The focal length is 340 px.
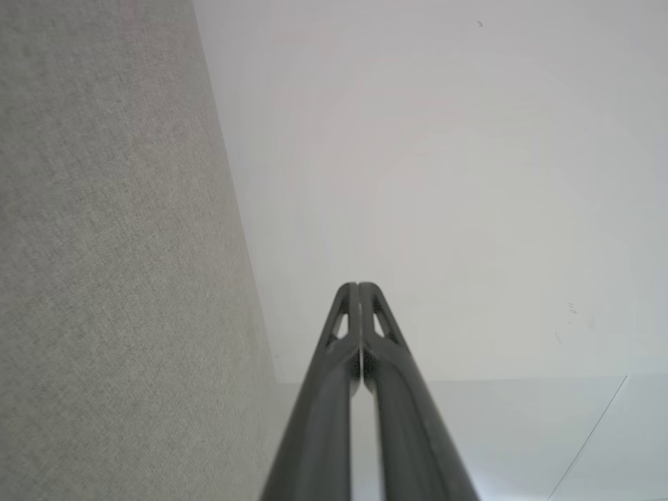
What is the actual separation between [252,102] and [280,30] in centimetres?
11.1

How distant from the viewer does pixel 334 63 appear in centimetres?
49.1

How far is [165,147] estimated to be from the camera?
0.265 m

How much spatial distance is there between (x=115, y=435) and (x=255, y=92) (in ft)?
1.547

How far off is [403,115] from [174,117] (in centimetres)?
34.5

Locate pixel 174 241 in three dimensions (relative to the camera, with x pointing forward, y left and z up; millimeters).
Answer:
(271, 121, 7)

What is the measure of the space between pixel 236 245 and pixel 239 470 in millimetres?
246

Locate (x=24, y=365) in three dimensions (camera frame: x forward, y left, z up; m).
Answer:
(0.157, 0.135, -0.051)

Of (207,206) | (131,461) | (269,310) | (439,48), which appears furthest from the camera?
(269,310)

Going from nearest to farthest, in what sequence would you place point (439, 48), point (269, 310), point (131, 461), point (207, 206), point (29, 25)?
point (29, 25), point (131, 461), point (207, 206), point (439, 48), point (269, 310)

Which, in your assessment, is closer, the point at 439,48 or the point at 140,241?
the point at 140,241

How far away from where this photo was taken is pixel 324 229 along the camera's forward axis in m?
0.636

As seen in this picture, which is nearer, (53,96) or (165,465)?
(53,96)

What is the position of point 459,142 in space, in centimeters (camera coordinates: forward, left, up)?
(51.7, -19.6, 16.9)

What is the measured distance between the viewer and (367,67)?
0.488m

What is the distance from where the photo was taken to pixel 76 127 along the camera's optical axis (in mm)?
185

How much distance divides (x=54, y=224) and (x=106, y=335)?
0.068 m

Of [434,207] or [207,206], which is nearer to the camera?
[207,206]

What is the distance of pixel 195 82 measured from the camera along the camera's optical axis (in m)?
0.321

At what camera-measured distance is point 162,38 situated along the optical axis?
0.268 metres

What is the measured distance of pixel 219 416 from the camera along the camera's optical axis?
339mm

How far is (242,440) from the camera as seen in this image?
1.310ft

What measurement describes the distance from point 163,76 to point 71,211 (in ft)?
0.464
